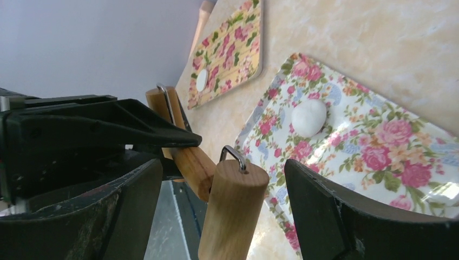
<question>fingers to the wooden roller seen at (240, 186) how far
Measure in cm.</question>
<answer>I estimate 3.6 cm.</answer>
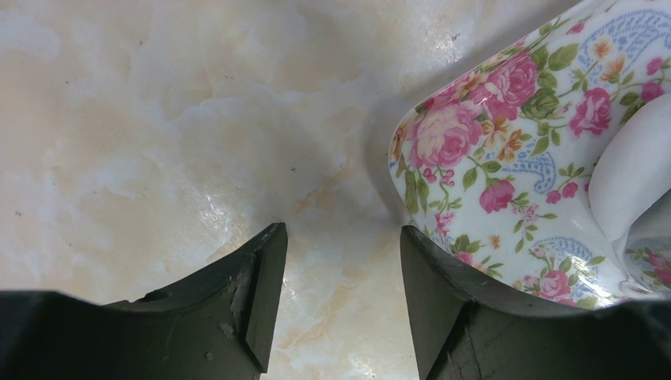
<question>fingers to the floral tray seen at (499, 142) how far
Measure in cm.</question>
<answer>I estimate 7.7 cm.</answer>
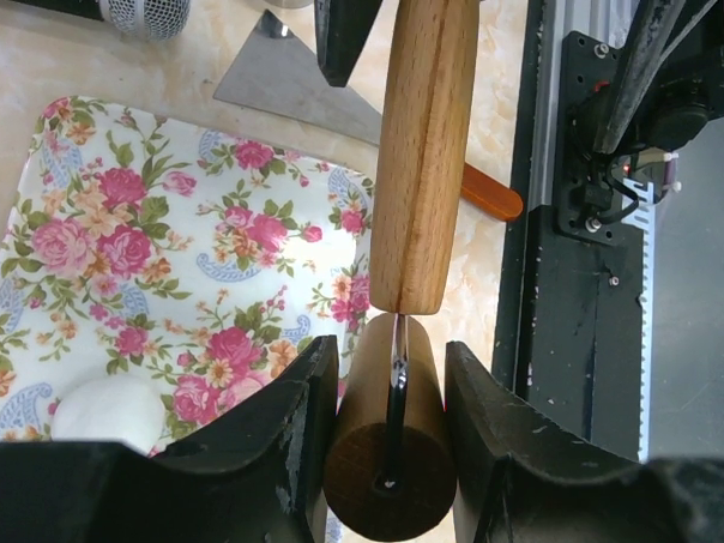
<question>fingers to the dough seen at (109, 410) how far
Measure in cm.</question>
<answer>I estimate 20.0 cm.</answer>
